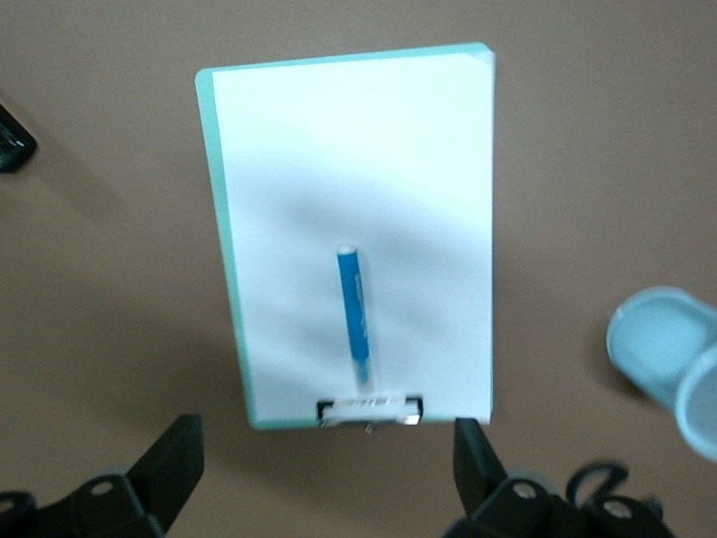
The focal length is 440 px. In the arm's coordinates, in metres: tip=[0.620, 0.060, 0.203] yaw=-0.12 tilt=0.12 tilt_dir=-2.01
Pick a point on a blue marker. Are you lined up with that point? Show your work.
Blue marker: at (347, 257)
Going straight down, the gripper lands at: (354, 290)
Offset right in the picture ≈ -0.004 m
Offset up in the picture ≈ 0.028 m
Picture right, in the arm's axes = (cos(yaw), sin(yaw)) = (cos(-0.12), sin(-0.12)) = (0.993, -0.120)
Picture up, in the arm's axes = (-sin(yaw), cos(yaw)) = (0.120, 0.993)
Move = offset right × picture right + offset up × picture up = -0.004 × (0.993, -0.120) + 0.028 × (0.120, 0.993) = (-0.001, 0.028) m
Goal = tip + move = (0.620, 0.060) + (-0.001, 0.028) = (0.619, 0.088) m
Length of the move = √((-0.001)² + 0.028²) = 0.028 m
Lined up (within 0.02 m)? 0.028 ≥ 0.02, so no
